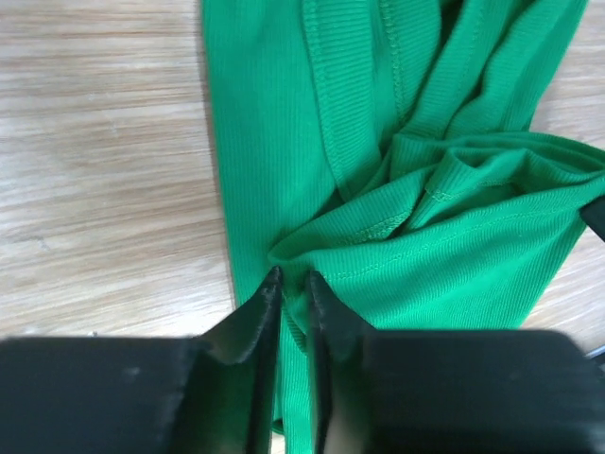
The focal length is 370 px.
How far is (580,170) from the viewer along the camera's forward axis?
6.32 inches

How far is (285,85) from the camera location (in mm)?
127

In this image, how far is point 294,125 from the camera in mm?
133

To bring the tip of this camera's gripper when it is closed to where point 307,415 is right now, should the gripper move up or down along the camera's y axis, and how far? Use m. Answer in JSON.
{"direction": "down", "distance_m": 0.080}

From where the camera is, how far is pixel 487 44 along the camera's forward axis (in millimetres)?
155

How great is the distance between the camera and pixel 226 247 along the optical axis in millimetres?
158

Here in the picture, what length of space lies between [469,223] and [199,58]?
0.124 meters

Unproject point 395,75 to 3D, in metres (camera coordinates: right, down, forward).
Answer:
(0.036, -0.060, 0.143)

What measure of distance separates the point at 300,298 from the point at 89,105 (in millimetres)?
99

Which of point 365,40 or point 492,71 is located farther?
point 492,71

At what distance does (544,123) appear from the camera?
207 mm

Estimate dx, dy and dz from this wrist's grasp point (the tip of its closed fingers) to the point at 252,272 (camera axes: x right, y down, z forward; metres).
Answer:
(-0.018, 0.000, 0.009)

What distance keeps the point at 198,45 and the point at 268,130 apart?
0.116 feet

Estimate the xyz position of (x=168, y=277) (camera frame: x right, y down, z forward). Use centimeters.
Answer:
(-5.6, 2.0, 15.3)

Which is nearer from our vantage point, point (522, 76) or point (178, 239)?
point (178, 239)

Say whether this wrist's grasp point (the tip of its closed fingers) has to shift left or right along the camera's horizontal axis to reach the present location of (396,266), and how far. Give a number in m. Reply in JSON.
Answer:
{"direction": "right", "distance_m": 0.042}

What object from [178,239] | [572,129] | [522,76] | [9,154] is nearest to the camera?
[9,154]

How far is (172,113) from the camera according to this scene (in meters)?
0.127

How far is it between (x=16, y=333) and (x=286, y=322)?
0.336 ft

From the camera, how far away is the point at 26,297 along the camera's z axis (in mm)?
133

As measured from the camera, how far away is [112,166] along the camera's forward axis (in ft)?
0.413

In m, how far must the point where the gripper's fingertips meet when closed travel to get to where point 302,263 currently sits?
0.008

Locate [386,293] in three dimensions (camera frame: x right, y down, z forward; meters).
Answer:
(0.036, 0.028, 0.160)

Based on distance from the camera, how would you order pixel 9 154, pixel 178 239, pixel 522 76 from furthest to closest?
pixel 522 76, pixel 178 239, pixel 9 154

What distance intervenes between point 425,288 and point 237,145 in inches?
3.93

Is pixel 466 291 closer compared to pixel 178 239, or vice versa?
pixel 178 239

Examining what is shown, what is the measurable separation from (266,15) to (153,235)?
88 millimetres
